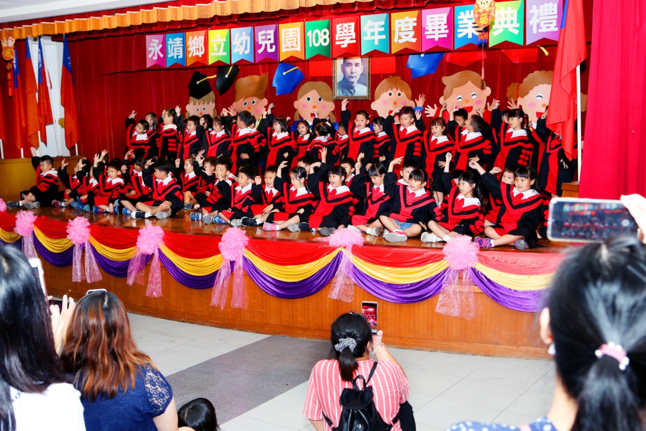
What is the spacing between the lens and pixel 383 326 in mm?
4844

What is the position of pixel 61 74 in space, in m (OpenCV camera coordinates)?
(-4.34, -2.33, 10.07)

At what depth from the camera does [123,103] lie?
34.2 ft

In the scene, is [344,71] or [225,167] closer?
[225,167]

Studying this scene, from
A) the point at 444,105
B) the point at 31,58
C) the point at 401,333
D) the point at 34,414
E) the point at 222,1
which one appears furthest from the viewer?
the point at 31,58

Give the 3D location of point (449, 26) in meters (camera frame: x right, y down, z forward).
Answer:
(1.39, -2.08, 6.70)

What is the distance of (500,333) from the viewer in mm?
4488

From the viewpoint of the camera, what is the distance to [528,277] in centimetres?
432

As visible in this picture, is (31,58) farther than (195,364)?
Yes

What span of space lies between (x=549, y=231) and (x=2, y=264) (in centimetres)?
105

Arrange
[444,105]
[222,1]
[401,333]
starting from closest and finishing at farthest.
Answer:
1. [401,333]
2. [222,1]
3. [444,105]

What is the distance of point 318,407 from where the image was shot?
231 cm

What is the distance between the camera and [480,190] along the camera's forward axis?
625 centimetres

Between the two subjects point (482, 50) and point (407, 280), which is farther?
point (482, 50)

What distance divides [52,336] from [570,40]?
13.1ft

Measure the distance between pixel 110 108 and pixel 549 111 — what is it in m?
8.13

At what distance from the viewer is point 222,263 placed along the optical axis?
206 inches

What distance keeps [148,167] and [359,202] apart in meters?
3.06

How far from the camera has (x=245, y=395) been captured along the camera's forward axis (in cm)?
391

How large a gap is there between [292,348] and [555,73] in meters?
2.86

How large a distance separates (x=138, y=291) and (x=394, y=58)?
4596 millimetres

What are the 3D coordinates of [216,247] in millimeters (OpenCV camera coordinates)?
(-933, 280, 5309)

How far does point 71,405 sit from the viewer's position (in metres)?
1.27
